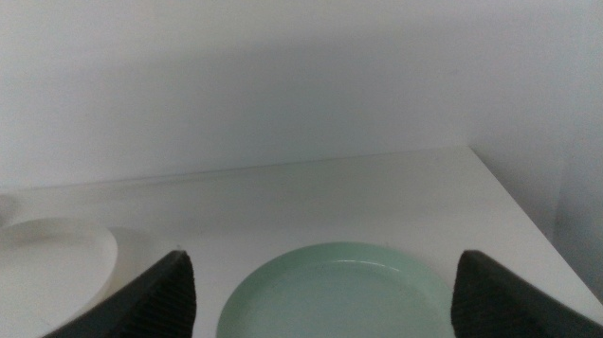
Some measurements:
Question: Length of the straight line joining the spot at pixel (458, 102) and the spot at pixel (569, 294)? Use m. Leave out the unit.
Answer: 0.333

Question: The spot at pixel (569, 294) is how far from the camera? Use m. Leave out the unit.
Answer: 0.348

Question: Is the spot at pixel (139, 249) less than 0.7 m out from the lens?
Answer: Yep.

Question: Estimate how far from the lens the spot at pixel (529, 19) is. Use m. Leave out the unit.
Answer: 0.568

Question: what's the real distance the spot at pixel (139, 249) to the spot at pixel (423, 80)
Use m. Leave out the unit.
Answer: 0.430

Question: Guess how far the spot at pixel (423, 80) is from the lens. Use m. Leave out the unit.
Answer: 0.604

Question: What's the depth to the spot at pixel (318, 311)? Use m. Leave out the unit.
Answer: 0.360

